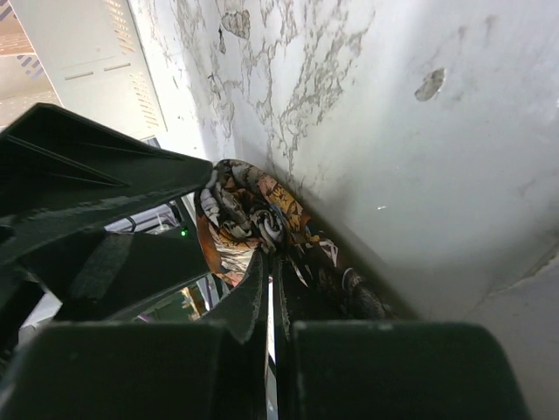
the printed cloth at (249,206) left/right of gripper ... Left.
